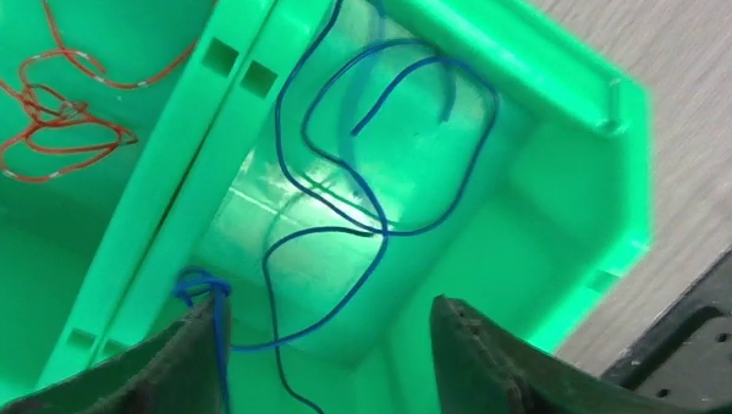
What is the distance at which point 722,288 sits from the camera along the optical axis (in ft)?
0.855

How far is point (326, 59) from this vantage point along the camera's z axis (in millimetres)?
196

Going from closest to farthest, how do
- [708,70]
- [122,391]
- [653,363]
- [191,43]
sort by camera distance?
[122,391] < [191,43] < [708,70] < [653,363]

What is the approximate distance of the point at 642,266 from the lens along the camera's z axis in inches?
9.91

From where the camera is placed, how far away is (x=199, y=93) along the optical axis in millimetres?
122

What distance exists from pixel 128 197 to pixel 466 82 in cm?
13.2

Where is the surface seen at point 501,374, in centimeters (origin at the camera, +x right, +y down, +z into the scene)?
(2.2, 2.8, 8.7)

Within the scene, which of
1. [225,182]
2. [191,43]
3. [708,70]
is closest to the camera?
[225,182]

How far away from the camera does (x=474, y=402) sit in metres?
0.099

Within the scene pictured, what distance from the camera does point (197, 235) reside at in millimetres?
136

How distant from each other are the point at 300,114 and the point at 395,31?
4.6 cm

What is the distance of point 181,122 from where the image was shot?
4.87 inches

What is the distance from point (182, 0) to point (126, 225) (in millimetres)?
93

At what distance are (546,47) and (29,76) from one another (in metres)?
0.178

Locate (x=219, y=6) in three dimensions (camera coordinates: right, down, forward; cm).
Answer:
(-3.2, -4.3, 11.6)

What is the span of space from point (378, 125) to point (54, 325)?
0.449 ft

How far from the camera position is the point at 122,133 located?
19.8 cm

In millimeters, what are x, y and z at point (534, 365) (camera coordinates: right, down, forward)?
(29, 27, 90)

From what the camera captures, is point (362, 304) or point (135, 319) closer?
point (135, 319)

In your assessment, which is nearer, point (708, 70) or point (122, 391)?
point (122, 391)

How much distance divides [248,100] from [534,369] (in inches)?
3.34

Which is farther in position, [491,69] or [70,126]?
[70,126]

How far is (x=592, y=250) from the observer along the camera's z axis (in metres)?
0.158
